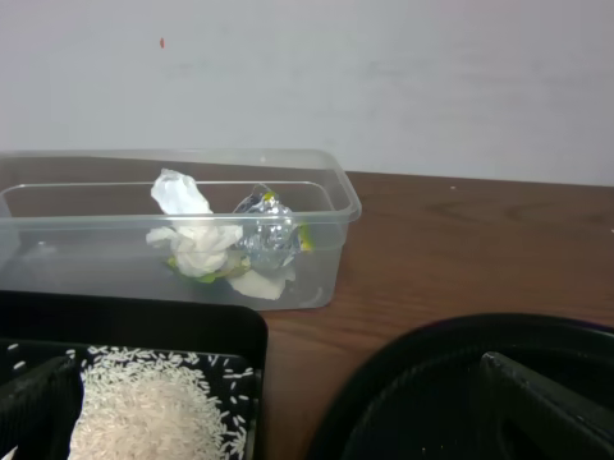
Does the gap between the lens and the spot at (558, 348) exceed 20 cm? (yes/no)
yes
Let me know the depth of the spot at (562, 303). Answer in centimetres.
39.4 cm or so.
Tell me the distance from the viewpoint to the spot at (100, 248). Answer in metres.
Roughly 0.304 m from the viewpoint.
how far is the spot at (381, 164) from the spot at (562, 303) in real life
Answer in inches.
Estimated: 11.9 in.
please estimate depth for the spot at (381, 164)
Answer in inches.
That's 24.3 in.
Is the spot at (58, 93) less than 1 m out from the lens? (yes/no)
yes
